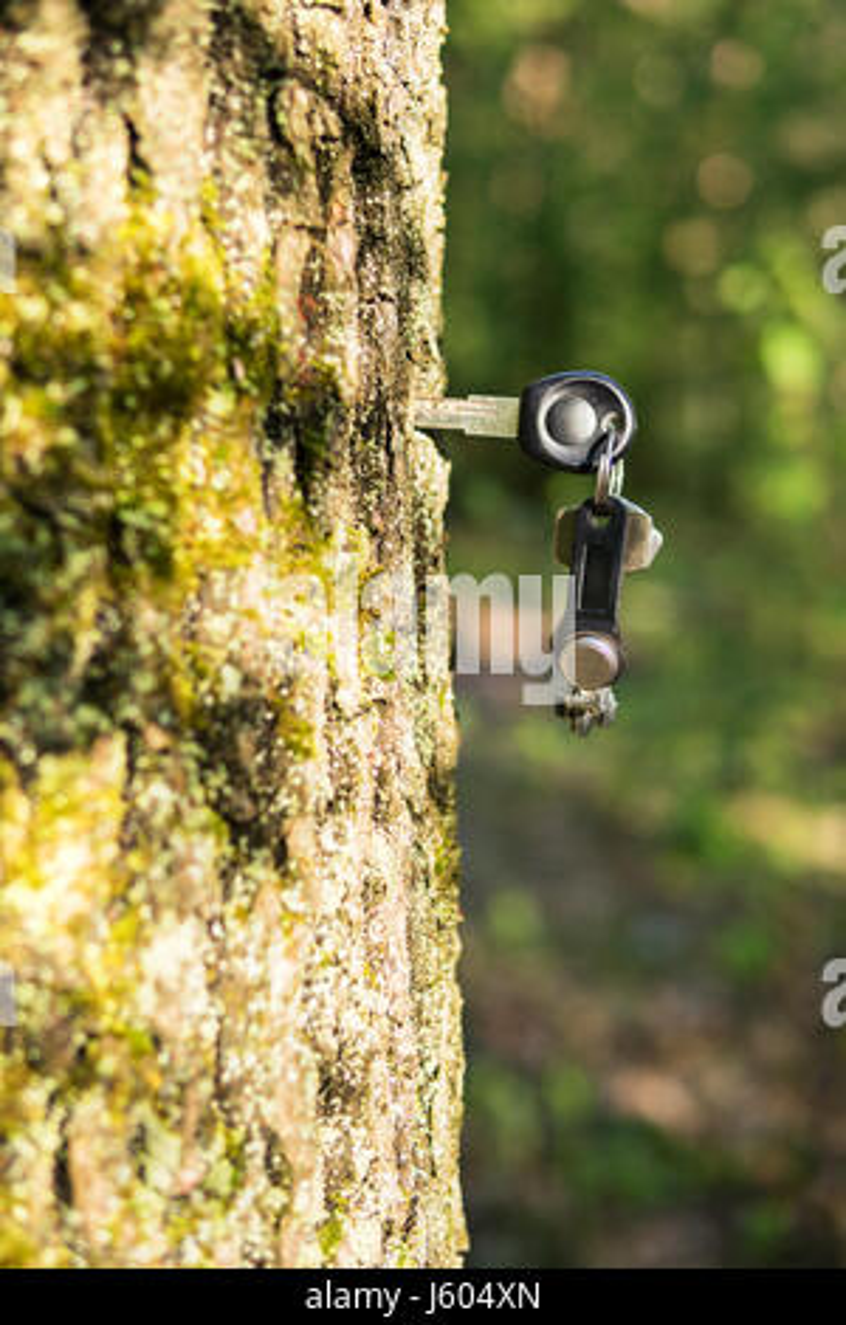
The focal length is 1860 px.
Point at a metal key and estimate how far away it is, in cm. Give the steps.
Position in the image: (545, 418)
Edges: (415, 415), (635, 421)
Span in pixels = √((635 - 415)² + (421 - 415)²) = 220 px
Actual span ≈ 6.9 cm
Depth = focal length × actual span / span in pixels = 1860 × 6.9 / 220 = 58.3 cm
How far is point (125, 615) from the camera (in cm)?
49.6
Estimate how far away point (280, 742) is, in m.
0.528
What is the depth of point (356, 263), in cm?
54.4
